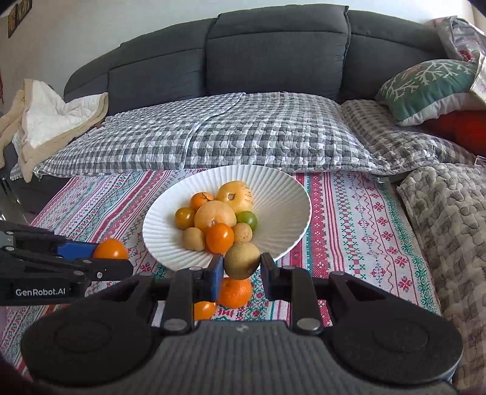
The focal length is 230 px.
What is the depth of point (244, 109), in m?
0.625
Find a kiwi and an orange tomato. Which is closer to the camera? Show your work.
Kiwi: at (242, 258), depth ≈ 13.5 cm
Orange tomato: at (220, 236), depth ≈ 23.7 cm
Comparison: 13.5 < 23.7
Closer: kiwi
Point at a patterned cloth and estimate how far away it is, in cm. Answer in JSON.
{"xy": [287, 132], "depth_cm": 41.7}
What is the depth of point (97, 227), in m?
0.340
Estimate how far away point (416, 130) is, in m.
0.355
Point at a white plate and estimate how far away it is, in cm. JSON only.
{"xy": [282, 209], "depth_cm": 28.8}
